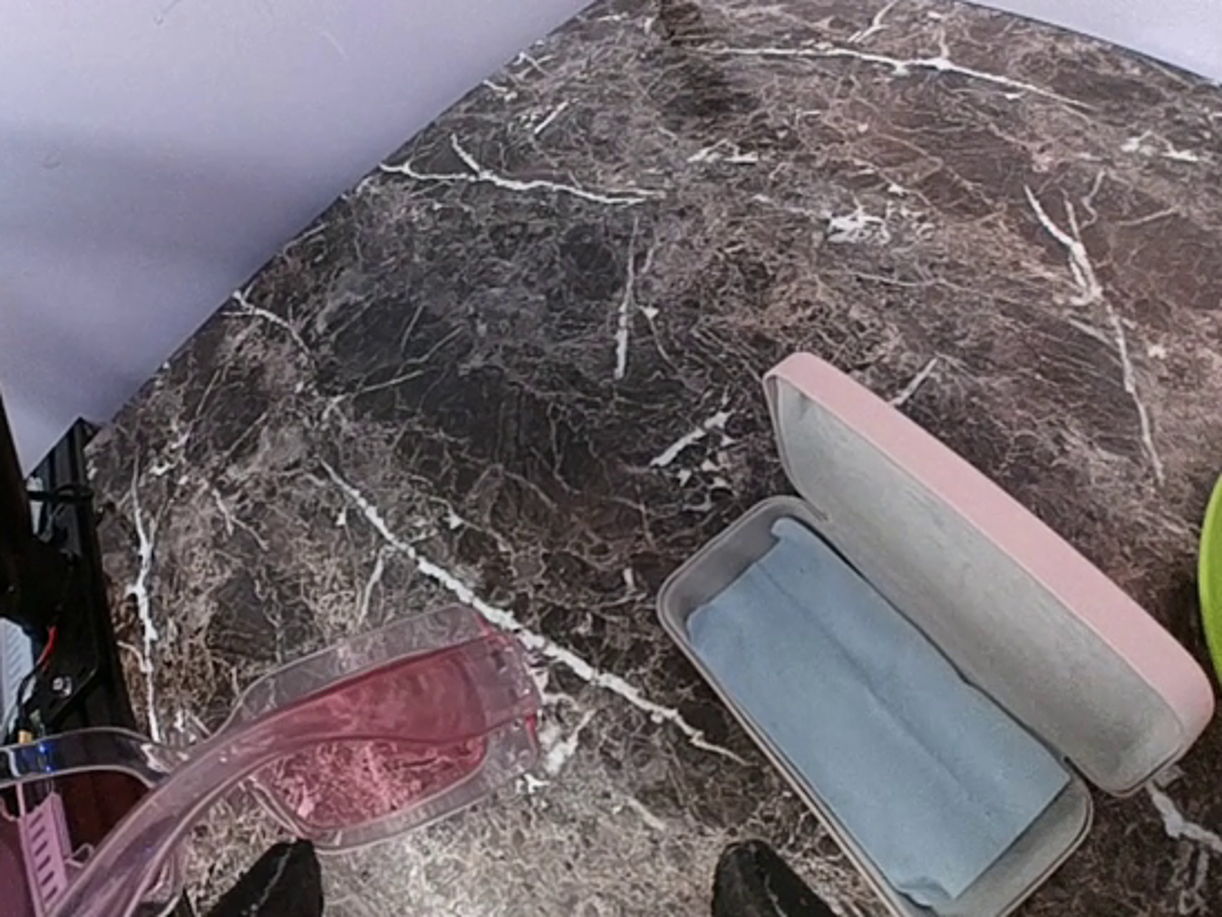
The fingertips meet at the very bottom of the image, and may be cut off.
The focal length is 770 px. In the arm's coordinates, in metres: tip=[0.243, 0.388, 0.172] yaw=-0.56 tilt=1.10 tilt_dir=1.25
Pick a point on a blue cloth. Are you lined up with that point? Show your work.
Blue cloth: pixel (915, 759)
Where the gripper would land if lowered straight down: (732, 914)
Offset right in the image ≈ 0.065 m
Offset up in the image ≈ 0.040 m
Image right, in the arm's axes = (cos(yaw), sin(yaw)) = (cos(-0.56), sin(-0.56)) = (0.847, -0.531)
Image up, in the arm's axes = (-sin(yaw), cos(yaw)) = (0.531, 0.847)
Move = offset right · image right + offset up · image up = 0.065 · (0.847, -0.531) + 0.040 · (0.531, 0.847) = (0.076, -0.001) m
New position = tip + move = (0.243, 0.388) + (0.076, -0.001) = (0.319, 0.387) m
Length of the move = √(0.076² + (-0.001)²) = 0.076 m
Lined up (within 0.02 m)? 0.076 ≥ 0.02, so no
